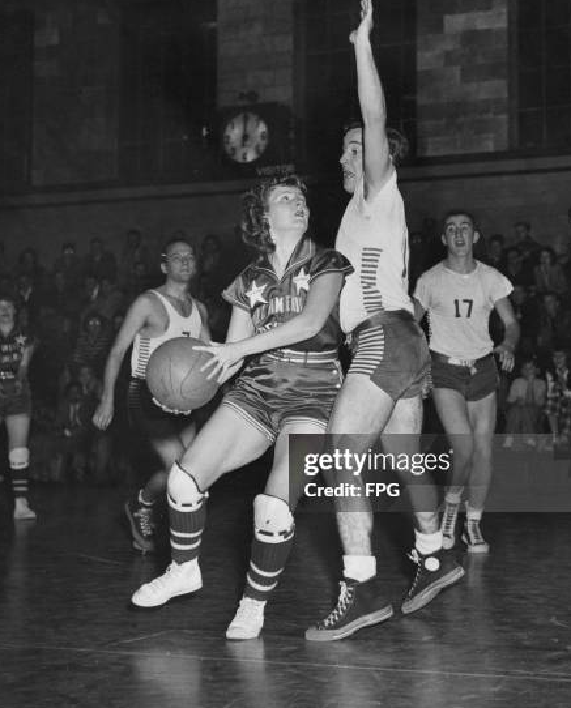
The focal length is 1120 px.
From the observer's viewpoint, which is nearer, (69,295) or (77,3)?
(69,295)

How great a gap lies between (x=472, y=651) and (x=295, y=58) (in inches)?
561

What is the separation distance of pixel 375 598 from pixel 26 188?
1538 cm

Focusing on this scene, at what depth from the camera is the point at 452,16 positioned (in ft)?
51.8

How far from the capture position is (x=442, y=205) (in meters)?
15.4

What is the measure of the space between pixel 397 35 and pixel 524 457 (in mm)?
7877

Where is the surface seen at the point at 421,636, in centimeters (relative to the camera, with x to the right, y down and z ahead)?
(50, 104, 413)

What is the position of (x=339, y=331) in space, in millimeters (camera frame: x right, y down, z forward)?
(211, -90, 4392)

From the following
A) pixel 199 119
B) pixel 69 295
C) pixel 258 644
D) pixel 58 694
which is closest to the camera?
pixel 58 694

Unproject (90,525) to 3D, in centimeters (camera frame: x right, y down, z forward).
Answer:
(-139, 122, 797)

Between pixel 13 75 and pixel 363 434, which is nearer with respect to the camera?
pixel 363 434

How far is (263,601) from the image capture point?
416 cm

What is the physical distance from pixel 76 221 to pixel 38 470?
606 centimetres

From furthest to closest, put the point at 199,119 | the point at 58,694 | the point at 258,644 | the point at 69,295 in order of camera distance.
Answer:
the point at 199,119 > the point at 69,295 > the point at 258,644 > the point at 58,694

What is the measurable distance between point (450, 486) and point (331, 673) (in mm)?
3229

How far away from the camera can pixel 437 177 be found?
15.5 meters

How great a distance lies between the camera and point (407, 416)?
4.74 m

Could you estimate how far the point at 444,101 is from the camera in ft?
51.6

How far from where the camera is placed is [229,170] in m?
16.6

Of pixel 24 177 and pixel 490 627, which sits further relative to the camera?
pixel 24 177

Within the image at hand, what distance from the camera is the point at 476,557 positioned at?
636 centimetres

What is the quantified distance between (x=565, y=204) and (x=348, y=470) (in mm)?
11605

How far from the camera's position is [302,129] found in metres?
16.9
